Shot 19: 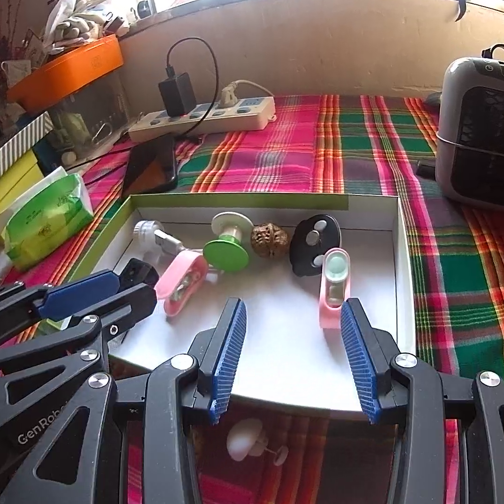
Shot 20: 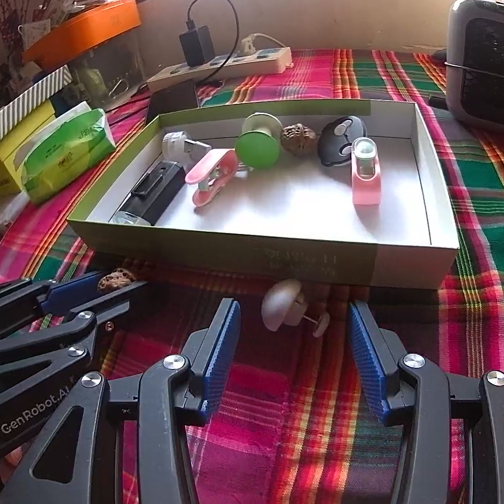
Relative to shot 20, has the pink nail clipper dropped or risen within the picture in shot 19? dropped
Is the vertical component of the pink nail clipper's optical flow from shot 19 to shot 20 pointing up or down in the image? up
